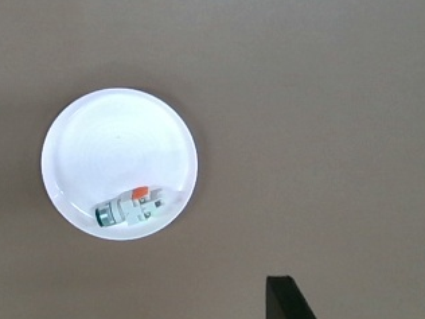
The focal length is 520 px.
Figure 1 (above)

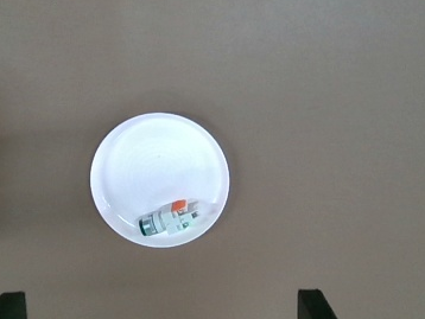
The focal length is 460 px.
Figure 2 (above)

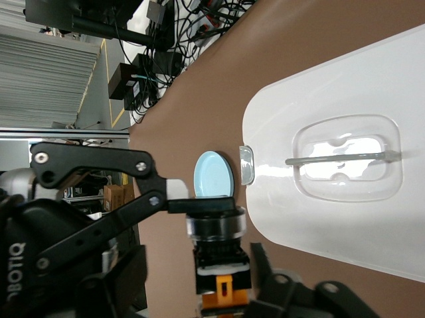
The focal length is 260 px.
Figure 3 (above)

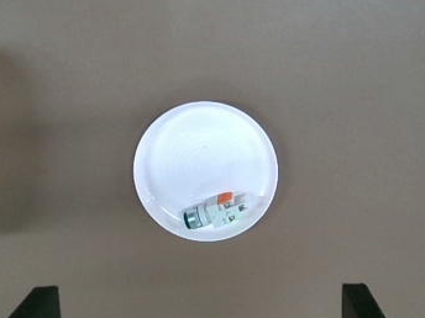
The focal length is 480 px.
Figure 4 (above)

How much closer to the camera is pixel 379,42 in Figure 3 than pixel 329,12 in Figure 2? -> 32.5 centimeters
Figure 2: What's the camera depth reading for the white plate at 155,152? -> About 60.7 centimeters
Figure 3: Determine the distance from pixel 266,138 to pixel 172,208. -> About 25.3 centimeters
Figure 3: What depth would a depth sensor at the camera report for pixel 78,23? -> About 86.0 centimeters
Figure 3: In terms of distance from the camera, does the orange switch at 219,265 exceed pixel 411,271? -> No
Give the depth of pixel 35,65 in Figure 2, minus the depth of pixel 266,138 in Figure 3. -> 21.5 centimeters
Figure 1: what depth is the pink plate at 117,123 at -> About 60.3 centimeters
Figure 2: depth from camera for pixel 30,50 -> About 58.3 centimeters
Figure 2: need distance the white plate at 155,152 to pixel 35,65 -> About 19.5 centimeters
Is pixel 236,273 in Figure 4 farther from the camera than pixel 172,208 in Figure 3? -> Yes
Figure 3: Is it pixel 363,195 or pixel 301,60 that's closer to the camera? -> Pixel 363,195
